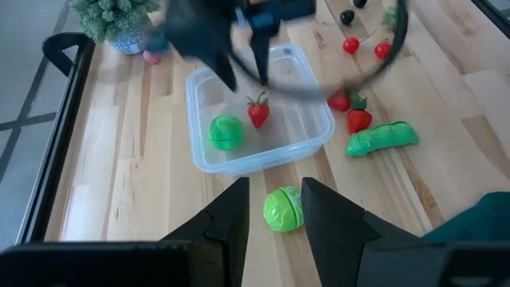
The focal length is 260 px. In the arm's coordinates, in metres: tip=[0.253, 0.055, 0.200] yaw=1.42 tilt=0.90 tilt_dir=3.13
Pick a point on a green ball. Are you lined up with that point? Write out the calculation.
Green ball: pixel (280, 209)
Spot straight below the gripper: (301, 259)
Error right in the picture ≈ -0.018 m
Error up in the picture ≈ 0.049 m
Picture right, in the arm's axes = (cos(yaw), sin(yaw)) = (cos(1.42), sin(1.42)) = (0.150, 0.989)
Picture up, in the arm's axes = (-sin(yaw), cos(yaw)) = (-0.989, 0.150)
Move = error right × picture right + error up × picture up = -0.018 × (0.150, 0.989) + 0.049 × (-0.989, 0.150) = (-0.051, -0.010) m
Target = tip + move = (0.253, 0.055) + (-0.051, -0.010) = (0.202, 0.045) m
Distance to move = √((-0.051)² + (-0.010)²) = 0.052 m
Lined up (within 0.02 m)? 0.052 ≥ 0.02, so no
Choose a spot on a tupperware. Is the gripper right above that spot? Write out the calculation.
Tupperware: pixel (259, 127)
Spot straight below the gripper: (301, 259)
Error right in the picture ≈ -0.045 m
Error up in the picture ≈ 0.182 m
Picture right, in the arm's axes = (cos(yaw), sin(yaw)) = (cos(1.42), sin(1.42)) = (0.150, 0.989)
Picture up, in the arm's axes = (-sin(yaw), cos(yaw)) = (-0.989, 0.150)
Move = error right × picture right + error up × picture up = -0.045 × (0.150, 0.989) + 0.182 × (-0.989, 0.150) = (-0.187, -0.017) m
Target = tip + move = (0.253, 0.055) + (-0.187, -0.017) = (0.066, 0.038) m
Distance to move = √((-0.187)² + (-0.017)²) = 0.188 m
Lined up (within 0.02 m)? 0.188 ≥ 0.02, so no
